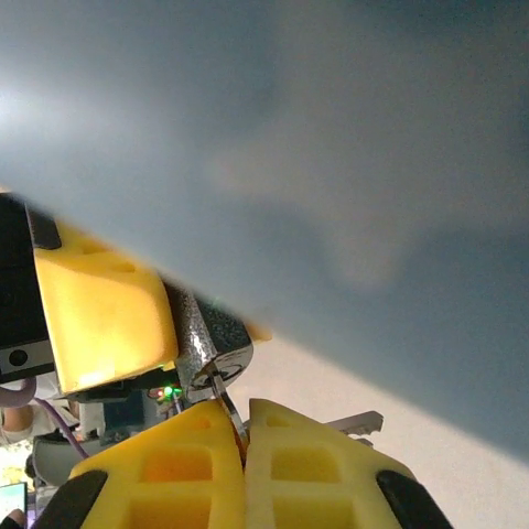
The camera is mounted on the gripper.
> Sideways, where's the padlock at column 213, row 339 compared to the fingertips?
I'd say 0.6 cm to the left.
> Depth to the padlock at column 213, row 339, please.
8.2 cm, roughly.
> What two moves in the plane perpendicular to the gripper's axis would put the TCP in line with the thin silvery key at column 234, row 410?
Needs 0.2 cm to the left and 1.0 cm up to point at the thin silvery key at column 234, row 410.
